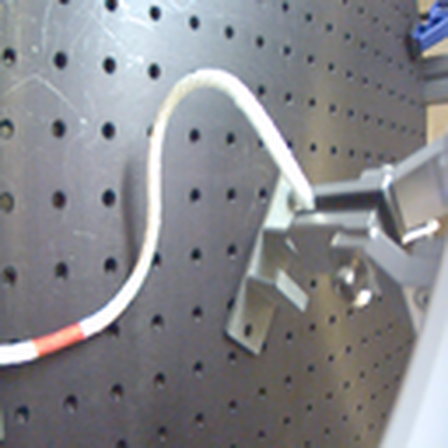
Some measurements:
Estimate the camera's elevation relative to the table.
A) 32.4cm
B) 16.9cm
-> B
